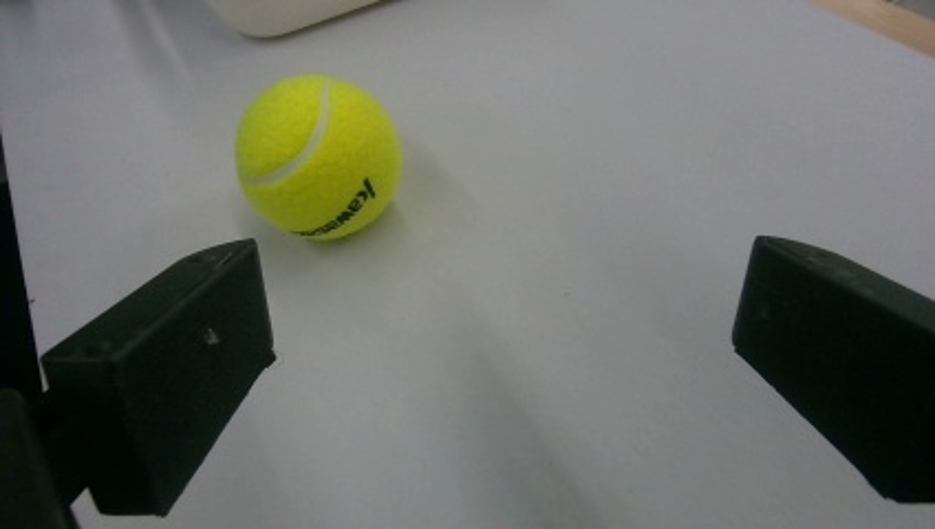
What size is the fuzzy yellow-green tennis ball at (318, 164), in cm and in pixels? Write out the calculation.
Real size ≈ 6.2 cm
Endpoints: (318, 76), (318, 239)
Apparent size = 239 - 76 = 163 px
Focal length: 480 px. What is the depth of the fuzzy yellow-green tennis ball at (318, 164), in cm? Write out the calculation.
Distance from the camera = focal length · real size / apparent size = 480 · 6.2 / 163 = 18.3 cm
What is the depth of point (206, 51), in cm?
31.5
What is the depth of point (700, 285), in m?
0.201
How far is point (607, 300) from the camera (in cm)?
19.7
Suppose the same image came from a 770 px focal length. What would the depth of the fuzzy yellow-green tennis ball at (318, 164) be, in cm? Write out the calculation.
Distance from the camera = focal length · real size / apparent size = 770 · 6.2 / 163 = 29.3 cm
